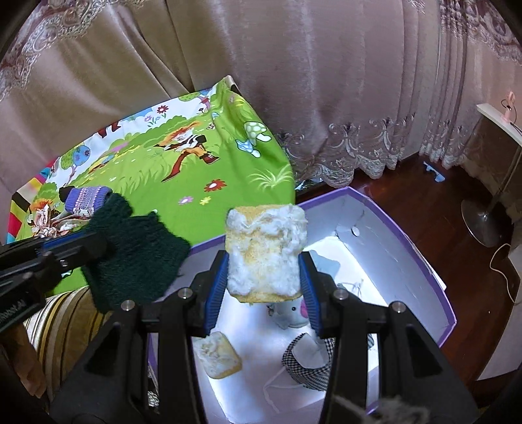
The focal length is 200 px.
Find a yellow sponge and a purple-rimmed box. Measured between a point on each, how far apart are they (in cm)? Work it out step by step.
Yellow sponge: pixel (266, 251), depth ≈ 12.1 cm
Purple-rimmed box: pixel (421, 261), depth ≈ 17.3 cm
Difference across the image ≈ 18.5 cm
Depth difference = 17.3 − 12.1 = 5.2 cm
Straight-line distance = √(difference across the image² + depth difference²) = √(18.5² + 5.2²) = 19.2 cm
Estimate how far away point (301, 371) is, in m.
0.174
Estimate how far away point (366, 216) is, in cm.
25.7
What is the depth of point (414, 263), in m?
0.184
